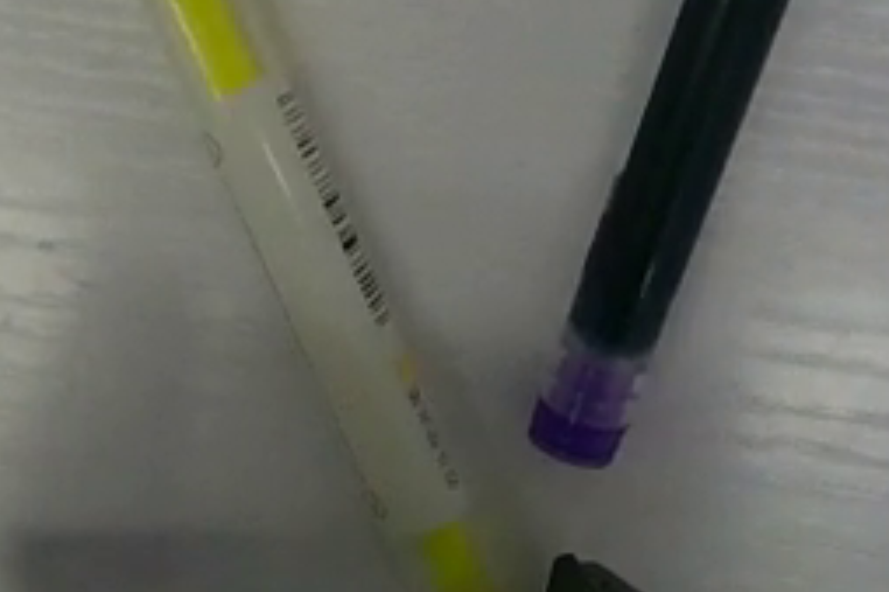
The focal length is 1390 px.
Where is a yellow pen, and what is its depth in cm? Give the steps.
Position in the image: (264, 148)
Opposite edges: (248, 233), (341, 191)
Apparent span = √((341 − 248)² + (233 − 191)²) = 102 px
Real span ≈ 1.0 cm
Distance from the camera = focal length × real span / apparent span = 1390 × 1.0 / 102 = 13.6 cm
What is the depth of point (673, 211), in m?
0.13
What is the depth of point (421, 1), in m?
0.13
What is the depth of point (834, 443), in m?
0.14
